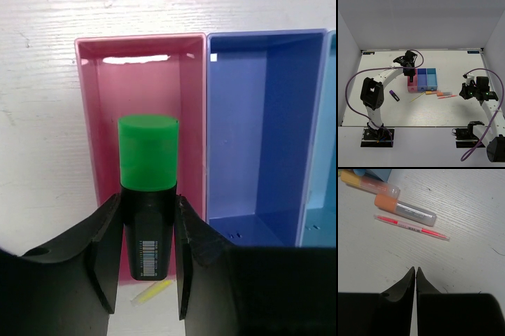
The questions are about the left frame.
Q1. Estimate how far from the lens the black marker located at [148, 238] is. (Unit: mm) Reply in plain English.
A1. The camera is separated from the black marker located at [148, 238] by 138 mm.

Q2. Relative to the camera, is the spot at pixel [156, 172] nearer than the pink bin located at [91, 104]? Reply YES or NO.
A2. YES

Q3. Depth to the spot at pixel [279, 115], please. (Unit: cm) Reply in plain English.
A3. From the viewpoint of this photo, the spot at pixel [279, 115] is 22.2 cm away.

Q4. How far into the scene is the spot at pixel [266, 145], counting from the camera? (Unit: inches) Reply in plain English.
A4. The distance from the camera to the spot at pixel [266, 145] is 9.7 in.

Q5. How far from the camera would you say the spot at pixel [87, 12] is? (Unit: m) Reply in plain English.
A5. The spot at pixel [87, 12] appears at a camera distance of 0.205 m.

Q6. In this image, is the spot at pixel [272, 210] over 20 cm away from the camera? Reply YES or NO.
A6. YES

